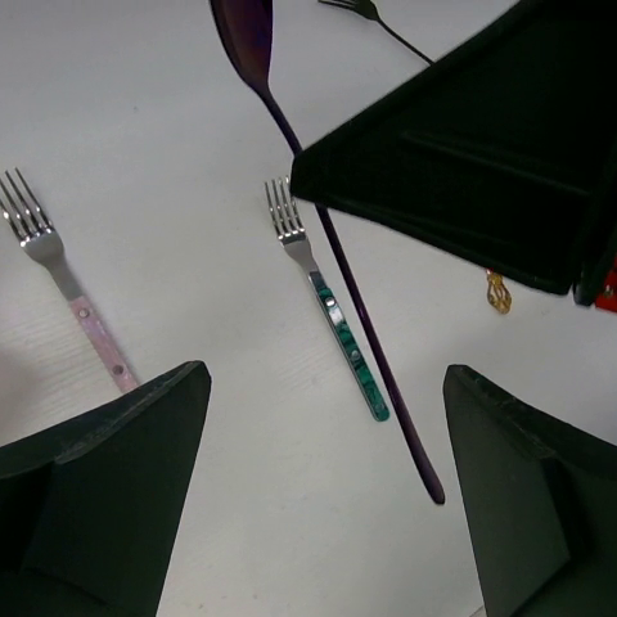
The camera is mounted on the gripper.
After a quarter turn counterclockwise, is the thin dark purple handle seen at (428, 474) below or above the purple spoon seen at (242, 19)?
=> above
If an editor dragged the two together until they overlapped, respecting occlusion by depth, which of the thin dark purple handle seen at (428, 474) or the purple spoon seen at (242, 19) would stay fully visible?
=> the purple spoon
If someone named the wrong side of the purple spoon seen at (242, 19) for the thin dark purple handle seen at (428, 474) from the camera's view, which side would the error say: right or left?
=> left
Is `depth(the thin dark purple handle seen at (428, 474)) - depth(the purple spoon seen at (242, 19))` positive or negative?
=> positive
Discarding the one that sits higher in the picture, which of the thin dark purple handle seen at (428, 474) or the purple spoon seen at (242, 19) is kept?
=> the thin dark purple handle
